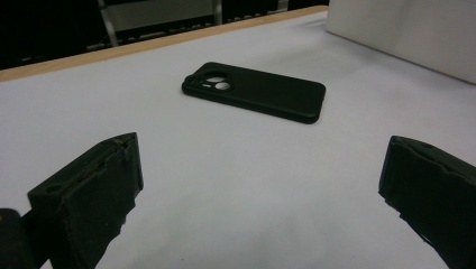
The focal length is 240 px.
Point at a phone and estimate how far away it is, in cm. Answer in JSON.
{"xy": [283, 96], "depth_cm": 27.6}
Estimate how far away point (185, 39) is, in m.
0.476
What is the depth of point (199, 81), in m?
0.299
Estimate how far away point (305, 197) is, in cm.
18.8
